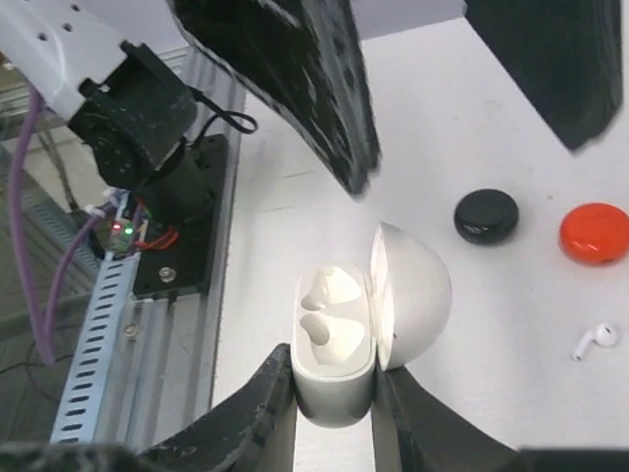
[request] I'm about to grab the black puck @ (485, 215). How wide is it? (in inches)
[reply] 1.9 inches
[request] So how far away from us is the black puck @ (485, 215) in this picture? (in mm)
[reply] 391 millimetres
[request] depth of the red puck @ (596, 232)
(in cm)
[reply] 36.0 centimetres
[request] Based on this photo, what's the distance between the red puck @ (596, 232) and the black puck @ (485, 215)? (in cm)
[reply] 7.7 centimetres
